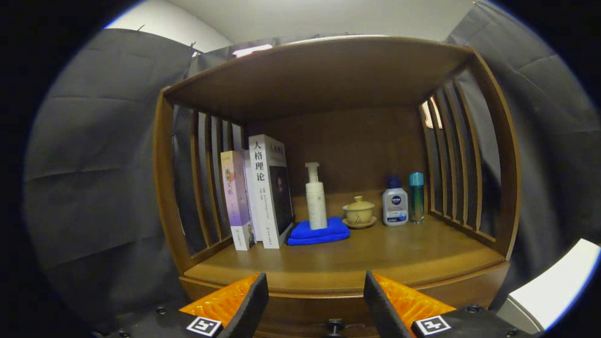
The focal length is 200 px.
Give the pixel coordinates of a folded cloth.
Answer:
(318, 231)

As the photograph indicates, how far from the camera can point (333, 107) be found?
0.523 metres

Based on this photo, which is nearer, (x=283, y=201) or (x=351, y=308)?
(x=351, y=308)

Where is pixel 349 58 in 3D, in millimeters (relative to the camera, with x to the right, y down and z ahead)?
(72, -210, 275)

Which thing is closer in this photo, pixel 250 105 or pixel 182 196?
pixel 250 105

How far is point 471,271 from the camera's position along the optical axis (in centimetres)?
16.4

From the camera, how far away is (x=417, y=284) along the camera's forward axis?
0.184 meters

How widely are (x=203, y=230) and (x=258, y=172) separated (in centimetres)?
18.4

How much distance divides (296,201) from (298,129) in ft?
0.788

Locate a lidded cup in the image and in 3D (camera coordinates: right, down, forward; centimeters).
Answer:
(359, 212), at (13.5, 11.3, 44.3)

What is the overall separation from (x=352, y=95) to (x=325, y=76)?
0.402 feet

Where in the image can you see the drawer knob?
(334, 325)

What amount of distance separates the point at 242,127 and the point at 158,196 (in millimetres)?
386

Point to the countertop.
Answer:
(351,256)

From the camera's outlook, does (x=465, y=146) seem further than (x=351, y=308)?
Yes

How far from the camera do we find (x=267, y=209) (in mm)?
394

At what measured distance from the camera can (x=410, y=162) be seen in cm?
50.0

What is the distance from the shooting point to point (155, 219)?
28.70 inches

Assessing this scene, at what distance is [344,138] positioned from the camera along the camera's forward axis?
1.806ft

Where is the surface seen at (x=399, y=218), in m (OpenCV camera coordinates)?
(0.235, 0.129, 0.424)

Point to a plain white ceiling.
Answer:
(314, 4)

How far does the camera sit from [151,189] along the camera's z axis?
0.759 m

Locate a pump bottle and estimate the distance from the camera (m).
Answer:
[315, 197], 0.462 m
